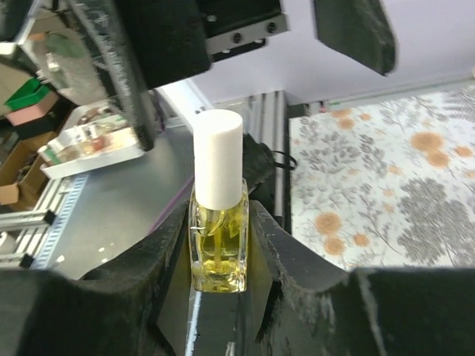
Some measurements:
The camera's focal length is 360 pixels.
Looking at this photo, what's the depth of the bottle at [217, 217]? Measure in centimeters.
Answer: 11.7 cm
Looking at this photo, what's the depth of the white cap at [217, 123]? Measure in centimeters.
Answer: 10.6 cm
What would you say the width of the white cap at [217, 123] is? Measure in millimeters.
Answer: 15 mm
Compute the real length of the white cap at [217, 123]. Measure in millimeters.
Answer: 32 mm
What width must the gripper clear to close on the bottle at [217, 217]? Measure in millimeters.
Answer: 19 mm
